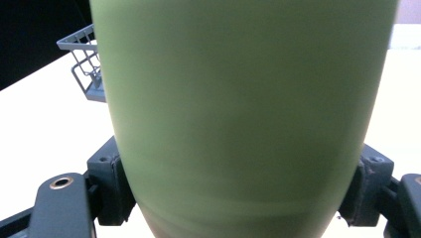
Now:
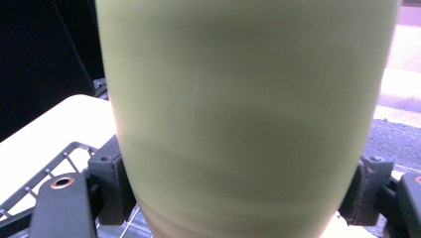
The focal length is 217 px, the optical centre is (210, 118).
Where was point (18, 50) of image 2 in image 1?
[47, 34]
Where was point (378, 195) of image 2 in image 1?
on the gripper
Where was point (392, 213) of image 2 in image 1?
on the gripper
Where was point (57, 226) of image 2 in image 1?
on the gripper
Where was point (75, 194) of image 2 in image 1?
on the gripper
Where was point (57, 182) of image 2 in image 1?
on the gripper
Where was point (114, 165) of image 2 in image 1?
on the gripper
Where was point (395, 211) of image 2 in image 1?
on the gripper
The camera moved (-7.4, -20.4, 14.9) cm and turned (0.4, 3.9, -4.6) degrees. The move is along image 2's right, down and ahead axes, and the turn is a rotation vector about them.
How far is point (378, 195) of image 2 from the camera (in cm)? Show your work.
Match in image 1: it moves with the camera, so can't triangulate
Estimated depth ≈ 6.9 cm
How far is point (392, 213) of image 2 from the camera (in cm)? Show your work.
Match in image 1: it moves with the camera, so can't triangulate
Estimated depth ≈ 6.5 cm
